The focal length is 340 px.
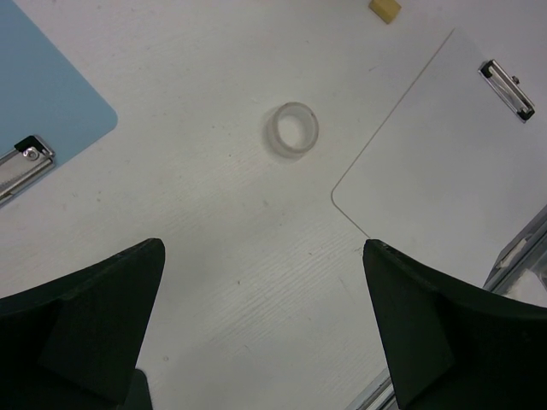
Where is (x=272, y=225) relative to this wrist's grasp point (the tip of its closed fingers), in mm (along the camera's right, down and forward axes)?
(2, -1, 171)

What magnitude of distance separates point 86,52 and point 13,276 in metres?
0.194

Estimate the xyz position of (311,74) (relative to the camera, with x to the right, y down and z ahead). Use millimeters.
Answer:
(38, -143, 354)

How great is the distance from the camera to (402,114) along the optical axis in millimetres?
386

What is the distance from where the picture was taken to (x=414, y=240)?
37.0 cm

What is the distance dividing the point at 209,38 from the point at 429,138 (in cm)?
27.0

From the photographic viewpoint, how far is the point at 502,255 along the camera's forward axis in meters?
0.409

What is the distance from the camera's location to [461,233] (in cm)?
39.3

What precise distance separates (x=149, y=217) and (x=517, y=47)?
538 mm

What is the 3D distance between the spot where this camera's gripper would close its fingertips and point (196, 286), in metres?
0.164

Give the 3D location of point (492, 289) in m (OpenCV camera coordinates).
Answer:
(0.261, 0.096, 0.398)

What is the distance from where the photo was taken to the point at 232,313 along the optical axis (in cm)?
29.8

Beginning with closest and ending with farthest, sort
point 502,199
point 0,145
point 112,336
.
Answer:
point 112,336
point 0,145
point 502,199

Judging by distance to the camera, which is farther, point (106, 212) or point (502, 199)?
point (502, 199)

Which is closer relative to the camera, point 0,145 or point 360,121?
point 0,145

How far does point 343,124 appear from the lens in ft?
1.177

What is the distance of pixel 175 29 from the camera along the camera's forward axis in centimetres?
31.4

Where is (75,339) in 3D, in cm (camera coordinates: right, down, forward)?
(-5.2, 3.4, 8.5)

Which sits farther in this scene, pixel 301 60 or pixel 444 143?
pixel 444 143

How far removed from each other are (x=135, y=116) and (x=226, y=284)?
0.557ft

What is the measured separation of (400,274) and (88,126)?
27.9cm

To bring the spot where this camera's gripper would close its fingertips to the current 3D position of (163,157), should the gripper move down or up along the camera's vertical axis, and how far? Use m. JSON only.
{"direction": "up", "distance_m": 0.062}

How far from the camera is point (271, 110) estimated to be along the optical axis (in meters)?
0.335

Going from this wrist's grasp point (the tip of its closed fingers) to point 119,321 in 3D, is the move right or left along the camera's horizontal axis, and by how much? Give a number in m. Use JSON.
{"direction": "left", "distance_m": 0.045}

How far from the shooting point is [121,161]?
0.285 metres

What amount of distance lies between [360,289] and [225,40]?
285 mm

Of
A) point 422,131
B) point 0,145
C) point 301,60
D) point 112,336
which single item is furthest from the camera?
point 422,131
